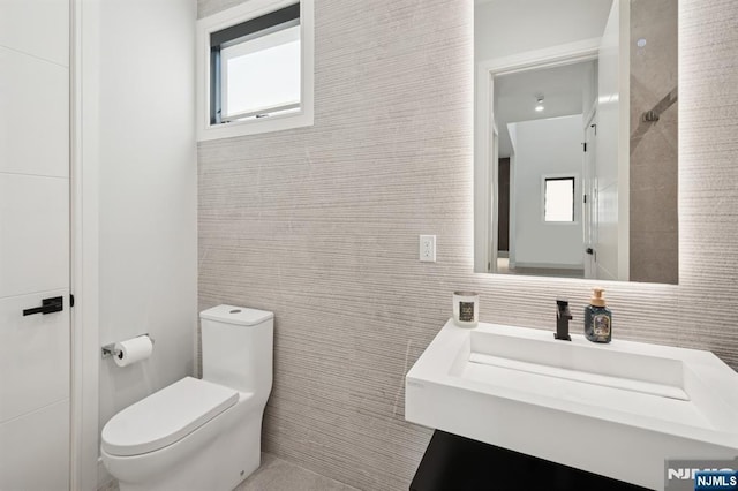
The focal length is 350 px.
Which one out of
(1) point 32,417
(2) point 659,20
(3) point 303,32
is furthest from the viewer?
(3) point 303,32

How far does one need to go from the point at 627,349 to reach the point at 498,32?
1.21 meters

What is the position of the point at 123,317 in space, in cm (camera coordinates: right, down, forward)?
(-118, 35, 168)

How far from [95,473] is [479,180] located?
2096 millimetres

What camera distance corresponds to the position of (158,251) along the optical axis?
6.02 ft

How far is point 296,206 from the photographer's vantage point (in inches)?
68.9

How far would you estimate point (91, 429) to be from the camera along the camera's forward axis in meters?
1.53

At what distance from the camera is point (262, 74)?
6.62 ft

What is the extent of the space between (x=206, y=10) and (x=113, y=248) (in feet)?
4.73

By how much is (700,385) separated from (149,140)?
2332mm

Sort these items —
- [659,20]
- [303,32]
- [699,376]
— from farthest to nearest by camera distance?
[303,32], [659,20], [699,376]

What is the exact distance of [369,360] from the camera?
157 centimetres

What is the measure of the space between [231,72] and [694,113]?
87.2 inches

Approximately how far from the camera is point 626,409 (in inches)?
33.2

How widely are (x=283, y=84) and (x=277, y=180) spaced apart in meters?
0.57

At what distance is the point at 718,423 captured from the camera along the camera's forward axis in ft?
2.38

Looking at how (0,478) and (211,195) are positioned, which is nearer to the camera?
(0,478)

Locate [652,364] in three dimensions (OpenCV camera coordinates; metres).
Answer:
(0.82, 0.35, 1.01)

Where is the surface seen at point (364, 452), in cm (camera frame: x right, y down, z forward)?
(-2, 94, 159)

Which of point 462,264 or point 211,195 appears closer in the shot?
point 462,264

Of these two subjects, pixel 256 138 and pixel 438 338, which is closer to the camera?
pixel 438 338

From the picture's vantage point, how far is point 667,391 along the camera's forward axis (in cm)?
97

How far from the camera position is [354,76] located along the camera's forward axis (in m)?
1.59
